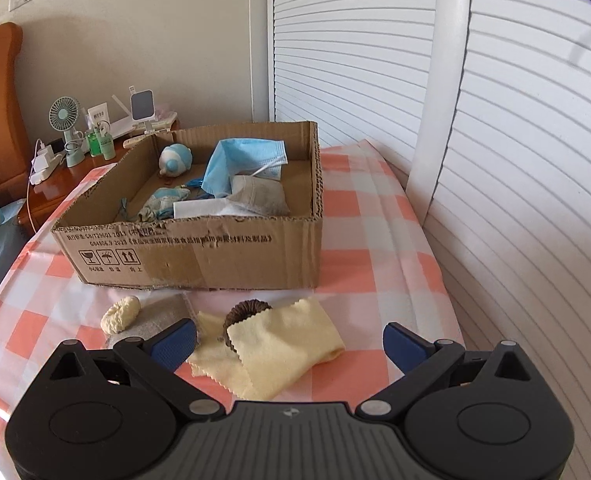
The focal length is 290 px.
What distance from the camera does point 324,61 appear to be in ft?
1.870

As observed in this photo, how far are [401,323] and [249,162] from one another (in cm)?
25.9

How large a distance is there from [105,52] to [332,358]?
105.3 cm

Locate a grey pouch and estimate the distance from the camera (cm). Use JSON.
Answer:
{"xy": [258, 195], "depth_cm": 28.7}

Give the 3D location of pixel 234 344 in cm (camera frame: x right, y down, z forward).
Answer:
(-4.3, 7.4, 19.3)

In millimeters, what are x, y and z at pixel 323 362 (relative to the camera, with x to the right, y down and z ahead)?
(21, 88, 196)

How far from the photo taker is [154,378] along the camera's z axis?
0.061 metres

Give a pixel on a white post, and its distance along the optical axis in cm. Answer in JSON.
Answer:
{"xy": [437, 105], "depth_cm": 29.3}

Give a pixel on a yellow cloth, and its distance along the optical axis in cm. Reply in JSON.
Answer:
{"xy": [277, 351], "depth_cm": 18.4}

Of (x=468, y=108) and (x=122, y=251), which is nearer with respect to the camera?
(x=122, y=251)

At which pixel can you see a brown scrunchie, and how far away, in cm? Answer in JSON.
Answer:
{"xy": [242, 316], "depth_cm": 21.7}

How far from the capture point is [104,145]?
0.612 m

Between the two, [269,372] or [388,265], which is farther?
[388,265]

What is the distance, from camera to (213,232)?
20.4 cm

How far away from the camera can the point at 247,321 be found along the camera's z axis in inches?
8.15

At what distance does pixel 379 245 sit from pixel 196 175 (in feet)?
0.880

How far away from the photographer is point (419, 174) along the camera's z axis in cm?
36.1

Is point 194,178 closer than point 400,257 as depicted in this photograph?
No

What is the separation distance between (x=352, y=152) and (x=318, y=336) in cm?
35.1

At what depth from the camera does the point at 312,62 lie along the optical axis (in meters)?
0.623

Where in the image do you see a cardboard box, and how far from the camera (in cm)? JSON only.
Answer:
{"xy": [207, 257], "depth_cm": 22.0}

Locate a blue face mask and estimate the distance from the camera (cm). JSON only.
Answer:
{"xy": [242, 160], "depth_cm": 35.7}

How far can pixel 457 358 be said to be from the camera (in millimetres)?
74
